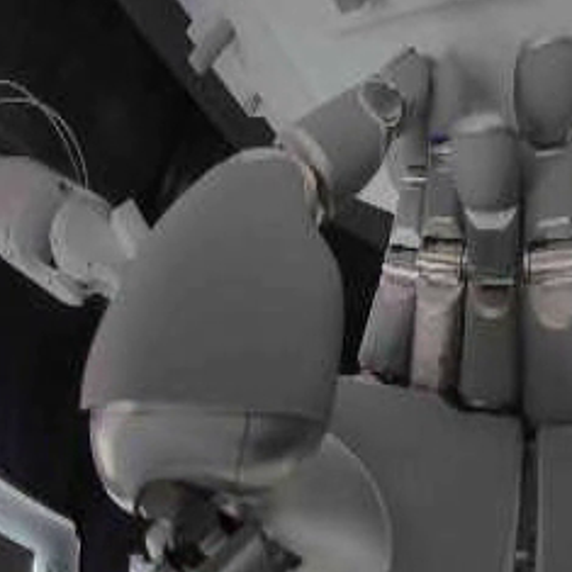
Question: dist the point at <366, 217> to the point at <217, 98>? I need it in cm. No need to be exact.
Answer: The point at <366, 217> and the point at <217, 98> are 29 centimeters apart.

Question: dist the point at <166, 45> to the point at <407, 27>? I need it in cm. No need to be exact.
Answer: The point at <166, 45> and the point at <407, 27> are 49 centimeters apart.

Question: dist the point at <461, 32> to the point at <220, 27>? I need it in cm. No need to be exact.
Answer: The point at <461, 32> and the point at <220, 27> are 17 centimeters apart.

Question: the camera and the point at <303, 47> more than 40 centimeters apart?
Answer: no

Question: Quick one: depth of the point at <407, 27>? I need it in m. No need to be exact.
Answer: From the lens, the point at <407, 27> is about 0.11 meters away.

